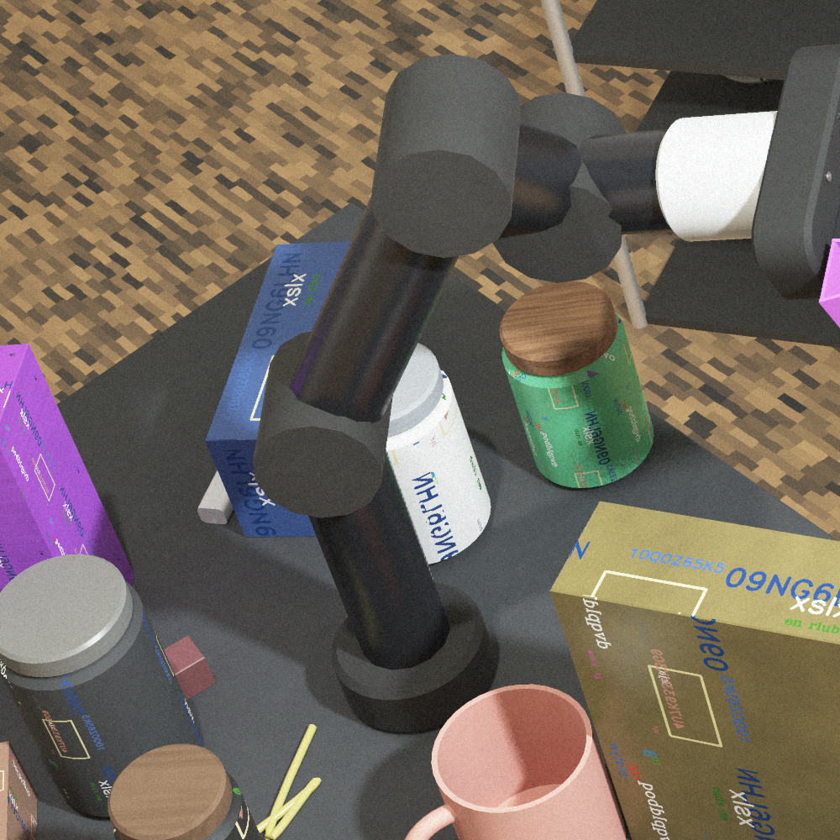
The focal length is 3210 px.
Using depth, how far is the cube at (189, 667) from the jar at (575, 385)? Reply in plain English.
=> The actual distance between the cube at (189, 667) and the jar at (575, 385) is close to 0.27 m.
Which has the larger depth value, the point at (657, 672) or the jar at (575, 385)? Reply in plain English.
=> Out of the point at (657, 672) and the jar at (575, 385), the one further from the camera is the jar at (575, 385).
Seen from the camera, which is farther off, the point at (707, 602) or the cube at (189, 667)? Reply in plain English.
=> Between the point at (707, 602) and the cube at (189, 667), the more distant from the lens is the cube at (189, 667).
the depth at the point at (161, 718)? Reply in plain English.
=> Looking through the camera, the point at (161, 718) is about 1.73 m away.
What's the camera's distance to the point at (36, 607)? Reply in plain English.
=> Seen from the camera, the point at (36, 607) lies at a depth of 1.71 m.
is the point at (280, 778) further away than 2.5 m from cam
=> nope
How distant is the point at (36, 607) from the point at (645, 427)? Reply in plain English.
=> Straight-line distance, the point at (645, 427) to the point at (36, 607): 0.38 m.
